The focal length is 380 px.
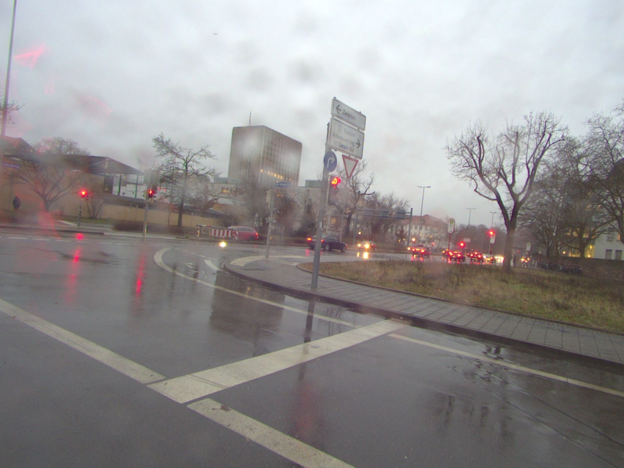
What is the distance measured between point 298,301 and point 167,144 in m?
49.4

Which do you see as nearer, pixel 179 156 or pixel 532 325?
pixel 532 325

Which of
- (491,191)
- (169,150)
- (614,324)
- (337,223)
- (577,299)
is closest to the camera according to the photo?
(614,324)

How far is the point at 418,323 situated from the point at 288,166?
18.3 ft

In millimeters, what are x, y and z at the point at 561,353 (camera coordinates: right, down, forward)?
(4611, 2117, 6835)

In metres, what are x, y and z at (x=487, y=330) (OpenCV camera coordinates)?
(3.67, 1.93, 7.82)

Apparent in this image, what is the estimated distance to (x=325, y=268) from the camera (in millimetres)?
15604

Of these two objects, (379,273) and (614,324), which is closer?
(614,324)

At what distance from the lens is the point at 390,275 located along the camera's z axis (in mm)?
14168

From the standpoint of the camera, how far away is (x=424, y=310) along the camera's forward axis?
30.4 feet

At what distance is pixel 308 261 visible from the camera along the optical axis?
18528 mm

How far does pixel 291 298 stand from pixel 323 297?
846mm

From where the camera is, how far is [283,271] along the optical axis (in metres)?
14.3

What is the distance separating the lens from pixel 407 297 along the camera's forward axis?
11100mm

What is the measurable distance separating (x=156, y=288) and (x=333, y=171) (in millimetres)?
5586

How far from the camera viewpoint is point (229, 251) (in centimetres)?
3190

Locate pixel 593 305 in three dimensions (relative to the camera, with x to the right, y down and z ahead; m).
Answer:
(8.78, 2.13, 11.52)

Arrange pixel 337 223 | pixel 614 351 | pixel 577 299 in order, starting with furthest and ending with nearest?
pixel 337 223
pixel 577 299
pixel 614 351

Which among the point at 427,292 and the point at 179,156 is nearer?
the point at 427,292

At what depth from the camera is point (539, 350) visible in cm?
701

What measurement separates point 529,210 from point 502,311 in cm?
5486

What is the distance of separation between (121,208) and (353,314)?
5734 cm

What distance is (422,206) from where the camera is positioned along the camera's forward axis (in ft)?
236
